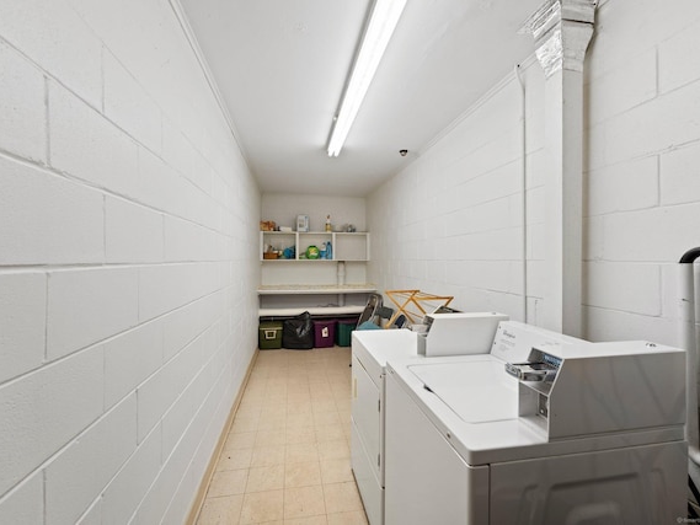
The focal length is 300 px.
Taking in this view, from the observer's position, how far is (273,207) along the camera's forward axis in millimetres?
5074

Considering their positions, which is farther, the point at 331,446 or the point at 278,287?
the point at 278,287

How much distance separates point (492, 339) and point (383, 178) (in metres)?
3.10

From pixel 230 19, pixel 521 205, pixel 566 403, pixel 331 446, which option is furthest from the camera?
pixel 331 446

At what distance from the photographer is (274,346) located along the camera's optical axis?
4.42m

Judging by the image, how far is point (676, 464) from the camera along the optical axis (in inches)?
33.6

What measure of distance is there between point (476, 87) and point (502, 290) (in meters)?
1.33

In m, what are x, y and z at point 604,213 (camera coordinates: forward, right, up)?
(1.34, 1.12, 0.22)

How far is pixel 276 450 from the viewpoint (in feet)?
6.96

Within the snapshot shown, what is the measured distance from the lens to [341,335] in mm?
4519

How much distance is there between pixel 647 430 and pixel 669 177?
875mm

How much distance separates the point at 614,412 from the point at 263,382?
307cm

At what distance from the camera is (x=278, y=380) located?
10.9ft

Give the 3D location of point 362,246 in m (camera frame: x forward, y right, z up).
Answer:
(5.33, 0.21, 0.28)

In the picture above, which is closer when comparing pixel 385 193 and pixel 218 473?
pixel 218 473

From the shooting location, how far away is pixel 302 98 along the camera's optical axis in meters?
2.12

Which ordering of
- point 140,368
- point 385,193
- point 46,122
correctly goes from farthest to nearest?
1. point 385,193
2. point 140,368
3. point 46,122

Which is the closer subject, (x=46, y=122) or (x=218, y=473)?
(x=46, y=122)

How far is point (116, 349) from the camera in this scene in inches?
35.1

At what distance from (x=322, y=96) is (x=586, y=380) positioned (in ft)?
6.92

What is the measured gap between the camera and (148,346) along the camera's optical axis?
3.56ft

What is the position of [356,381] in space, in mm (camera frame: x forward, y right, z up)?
(1780, 35, -700)

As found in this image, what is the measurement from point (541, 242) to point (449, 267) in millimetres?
949
